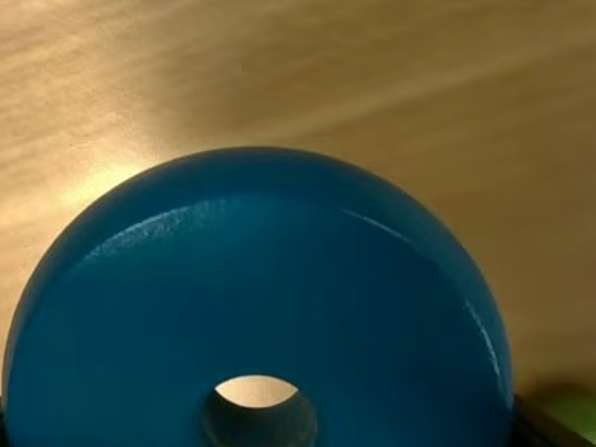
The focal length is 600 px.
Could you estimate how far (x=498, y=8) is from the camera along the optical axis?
0.490ft

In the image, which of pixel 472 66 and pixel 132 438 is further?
pixel 472 66

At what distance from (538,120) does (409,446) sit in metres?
0.11

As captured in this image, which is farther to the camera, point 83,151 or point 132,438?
point 83,151

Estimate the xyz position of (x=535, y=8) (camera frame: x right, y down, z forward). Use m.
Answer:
(0.058, -0.053, 0.150)

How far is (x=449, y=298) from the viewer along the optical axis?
0.233ft

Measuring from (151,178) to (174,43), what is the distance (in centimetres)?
8.5

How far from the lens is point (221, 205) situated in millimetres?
66

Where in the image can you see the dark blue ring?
[255, 255]

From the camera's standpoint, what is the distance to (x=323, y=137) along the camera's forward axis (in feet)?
0.51

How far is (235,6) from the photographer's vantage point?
14.5 cm

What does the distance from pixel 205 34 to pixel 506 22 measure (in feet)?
0.24

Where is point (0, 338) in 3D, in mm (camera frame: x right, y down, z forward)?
(-86, 34, 168)

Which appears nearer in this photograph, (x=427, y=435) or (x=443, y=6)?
(x=427, y=435)

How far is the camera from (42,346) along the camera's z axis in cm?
6.8

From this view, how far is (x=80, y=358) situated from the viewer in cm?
6.9

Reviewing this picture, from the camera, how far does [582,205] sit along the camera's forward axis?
166 millimetres
